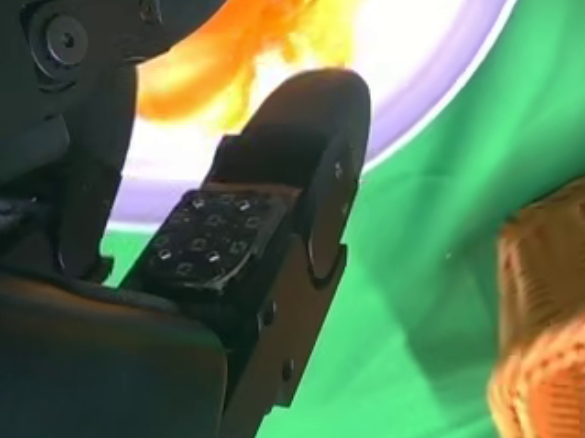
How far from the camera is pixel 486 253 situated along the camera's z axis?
32.4 centimetres

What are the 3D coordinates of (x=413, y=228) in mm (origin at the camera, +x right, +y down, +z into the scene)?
(49, 3, 300)

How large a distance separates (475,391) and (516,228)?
0.129 meters

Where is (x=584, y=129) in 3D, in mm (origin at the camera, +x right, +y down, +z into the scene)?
(114, -36, 288)

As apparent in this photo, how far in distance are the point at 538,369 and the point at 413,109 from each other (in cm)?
9.8

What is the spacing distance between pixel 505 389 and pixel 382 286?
7.7 centimetres

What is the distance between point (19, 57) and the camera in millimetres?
104

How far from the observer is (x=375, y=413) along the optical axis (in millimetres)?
392

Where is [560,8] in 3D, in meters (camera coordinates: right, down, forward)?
(0.091, -0.072, 0.246)

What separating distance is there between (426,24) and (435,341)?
0.183 meters

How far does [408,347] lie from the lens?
359 mm

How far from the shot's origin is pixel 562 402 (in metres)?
0.379

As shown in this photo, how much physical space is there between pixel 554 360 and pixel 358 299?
96mm

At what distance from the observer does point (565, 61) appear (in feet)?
0.859

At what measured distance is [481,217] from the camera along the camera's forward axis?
0.306 metres

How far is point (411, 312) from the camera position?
340 mm

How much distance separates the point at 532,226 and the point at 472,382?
123mm

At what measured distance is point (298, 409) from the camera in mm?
373
